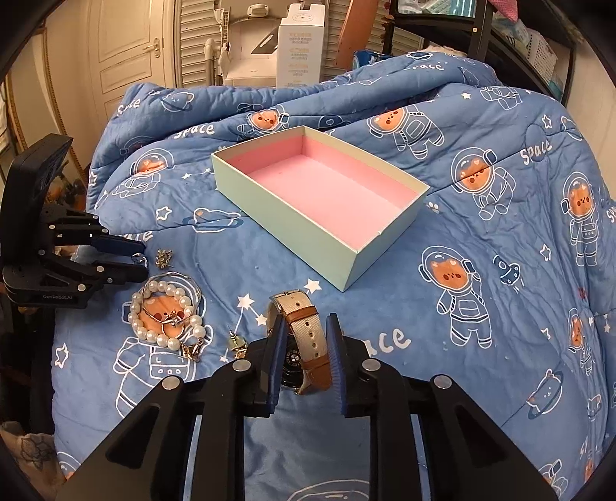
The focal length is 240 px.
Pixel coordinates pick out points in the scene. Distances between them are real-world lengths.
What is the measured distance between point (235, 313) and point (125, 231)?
168mm

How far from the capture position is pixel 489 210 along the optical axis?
0.820ft

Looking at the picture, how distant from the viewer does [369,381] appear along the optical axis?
7.1 cm

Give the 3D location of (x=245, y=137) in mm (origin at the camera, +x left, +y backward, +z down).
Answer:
(104, -346, -204)

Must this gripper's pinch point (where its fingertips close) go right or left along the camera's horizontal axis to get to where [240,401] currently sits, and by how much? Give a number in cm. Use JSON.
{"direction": "left", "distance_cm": 2.2}

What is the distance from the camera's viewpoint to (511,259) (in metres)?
0.23

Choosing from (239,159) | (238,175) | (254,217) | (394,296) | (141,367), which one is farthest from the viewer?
(239,159)

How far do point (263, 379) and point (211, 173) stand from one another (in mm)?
283

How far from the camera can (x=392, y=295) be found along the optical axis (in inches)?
7.53

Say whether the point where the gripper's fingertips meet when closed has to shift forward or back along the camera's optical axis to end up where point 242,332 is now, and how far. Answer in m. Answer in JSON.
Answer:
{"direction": "forward", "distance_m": 0.032}

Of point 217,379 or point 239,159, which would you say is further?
point 239,159

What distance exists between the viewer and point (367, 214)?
0.26 m

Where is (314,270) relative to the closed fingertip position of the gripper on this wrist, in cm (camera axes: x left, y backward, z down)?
(-0.5, -7.4, -2.7)

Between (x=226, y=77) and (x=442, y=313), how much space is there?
1.31m

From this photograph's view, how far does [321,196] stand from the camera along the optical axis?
0.27m

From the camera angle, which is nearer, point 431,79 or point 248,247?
point 248,247

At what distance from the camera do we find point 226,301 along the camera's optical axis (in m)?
0.17

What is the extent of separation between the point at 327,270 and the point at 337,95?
291mm

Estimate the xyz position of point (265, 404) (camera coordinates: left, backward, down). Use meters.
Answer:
(0.013, -0.063, 0.045)

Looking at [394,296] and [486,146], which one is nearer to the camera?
[394,296]

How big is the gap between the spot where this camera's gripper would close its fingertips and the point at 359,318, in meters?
0.06

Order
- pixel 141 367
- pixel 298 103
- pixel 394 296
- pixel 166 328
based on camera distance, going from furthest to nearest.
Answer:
pixel 298 103, pixel 394 296, pixel 166 328, pixel 141 367

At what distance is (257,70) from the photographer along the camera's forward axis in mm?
922

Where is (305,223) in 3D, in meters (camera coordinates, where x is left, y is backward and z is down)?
(0.002, -0.176, -0.027)

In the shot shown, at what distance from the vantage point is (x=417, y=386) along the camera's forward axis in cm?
6.9

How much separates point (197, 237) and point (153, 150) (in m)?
0.21

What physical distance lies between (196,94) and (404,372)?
45.6cm
